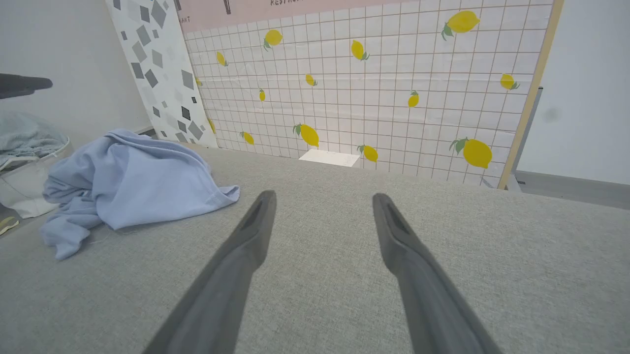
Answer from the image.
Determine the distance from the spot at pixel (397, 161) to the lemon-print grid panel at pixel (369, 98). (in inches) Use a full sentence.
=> distance from the spot at pixel (397, 161) to the lemon-print grid panel at pixel (369, 98) is roughly 9.0 inches
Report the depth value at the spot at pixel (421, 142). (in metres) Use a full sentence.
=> Along the camera's viewing axis, the spot at pixel (421, 142) is 0.744 metres out.
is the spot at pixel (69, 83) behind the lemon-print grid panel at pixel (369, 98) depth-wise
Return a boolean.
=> true
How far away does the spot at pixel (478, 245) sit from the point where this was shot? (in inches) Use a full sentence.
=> In this image, the depth of the spot at pixel (478, 245) is roughly 8.4 inches.
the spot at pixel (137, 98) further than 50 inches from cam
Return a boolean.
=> true
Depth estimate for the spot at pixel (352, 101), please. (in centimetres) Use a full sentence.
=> From the lens, the spot at pixel (352, 101) is about 78.4 centimetres away.
